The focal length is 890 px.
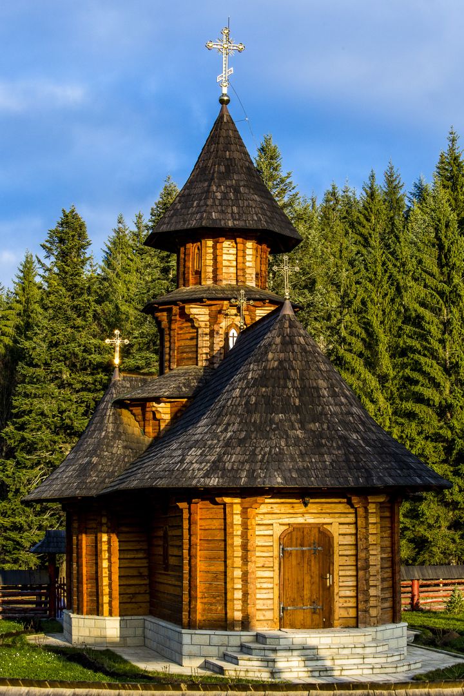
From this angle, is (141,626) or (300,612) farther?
(141,626)

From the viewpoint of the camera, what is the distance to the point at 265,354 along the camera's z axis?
1570cm

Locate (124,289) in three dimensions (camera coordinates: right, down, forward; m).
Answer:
(-5.58, -3.03, 46.44)

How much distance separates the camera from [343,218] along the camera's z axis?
185 ft

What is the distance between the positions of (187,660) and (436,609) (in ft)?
33.5

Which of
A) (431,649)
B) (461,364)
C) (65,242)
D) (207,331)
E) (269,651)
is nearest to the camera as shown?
(269,651)

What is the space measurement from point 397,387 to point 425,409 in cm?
200

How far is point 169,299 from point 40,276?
25.0 meters

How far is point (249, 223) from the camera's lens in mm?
20828

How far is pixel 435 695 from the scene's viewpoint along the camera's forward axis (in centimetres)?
638

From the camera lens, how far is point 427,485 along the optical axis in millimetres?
14336

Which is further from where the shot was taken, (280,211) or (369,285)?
(369,285)

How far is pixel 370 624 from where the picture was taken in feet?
47.6

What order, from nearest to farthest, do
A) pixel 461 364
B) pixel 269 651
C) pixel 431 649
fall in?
pixel 269 651 → pixel 431 649 → pixel 461 364

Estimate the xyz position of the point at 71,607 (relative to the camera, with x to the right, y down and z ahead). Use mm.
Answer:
(-3406, 5516, 18984)

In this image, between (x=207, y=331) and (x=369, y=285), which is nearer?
(x=207, y=331)

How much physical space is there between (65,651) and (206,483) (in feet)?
15.8

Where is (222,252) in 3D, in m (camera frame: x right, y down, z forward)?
(-0.22, -2.25, 21.17)

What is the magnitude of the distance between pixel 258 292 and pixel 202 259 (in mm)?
1602

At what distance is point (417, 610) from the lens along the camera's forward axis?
22.5 meters

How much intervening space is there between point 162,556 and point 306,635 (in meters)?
4.03

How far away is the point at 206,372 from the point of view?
20.1m

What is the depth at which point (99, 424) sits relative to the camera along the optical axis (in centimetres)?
1912
